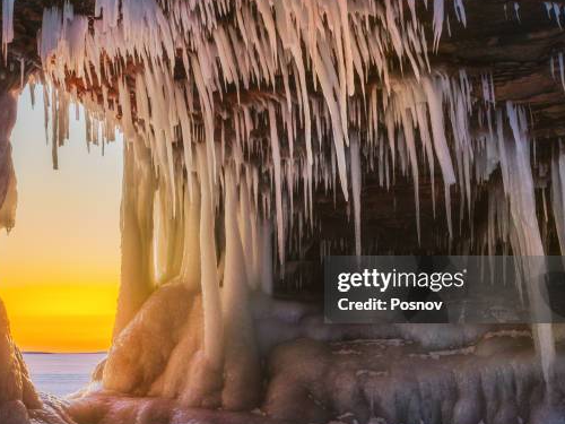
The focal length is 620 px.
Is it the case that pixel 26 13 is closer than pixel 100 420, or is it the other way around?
pixel 26 13

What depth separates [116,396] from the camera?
8.01 metres

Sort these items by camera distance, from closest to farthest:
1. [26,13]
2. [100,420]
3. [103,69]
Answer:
[26,13], [103,69], [100,420]

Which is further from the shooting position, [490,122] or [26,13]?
[490,122]

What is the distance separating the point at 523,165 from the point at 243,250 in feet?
13.0

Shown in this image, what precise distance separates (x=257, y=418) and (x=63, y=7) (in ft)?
16.0

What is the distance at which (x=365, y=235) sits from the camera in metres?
11.3

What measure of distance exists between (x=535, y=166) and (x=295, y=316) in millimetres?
3935

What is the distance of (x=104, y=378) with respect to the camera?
8.58 metres

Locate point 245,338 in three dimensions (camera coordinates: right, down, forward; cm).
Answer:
(-50, 171, 830)

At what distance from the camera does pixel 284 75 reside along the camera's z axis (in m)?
5.45

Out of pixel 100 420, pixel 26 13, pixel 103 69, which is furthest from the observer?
pixel 100 420

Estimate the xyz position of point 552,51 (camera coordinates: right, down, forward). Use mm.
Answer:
(2310, -1376, 5363)

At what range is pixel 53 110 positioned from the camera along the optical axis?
633 cm

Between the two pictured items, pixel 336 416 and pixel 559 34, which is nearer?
pixel 559 34

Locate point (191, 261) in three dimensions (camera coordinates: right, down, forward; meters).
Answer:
(-1.37, 0.75, 9.24)

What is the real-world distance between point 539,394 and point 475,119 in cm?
328

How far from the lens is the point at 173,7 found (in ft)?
14.9

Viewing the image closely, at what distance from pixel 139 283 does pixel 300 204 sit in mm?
2838

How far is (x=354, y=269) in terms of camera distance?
482 inches

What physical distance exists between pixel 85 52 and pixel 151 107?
118 cm

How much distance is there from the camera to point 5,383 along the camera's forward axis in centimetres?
568

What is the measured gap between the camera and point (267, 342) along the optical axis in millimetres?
8729
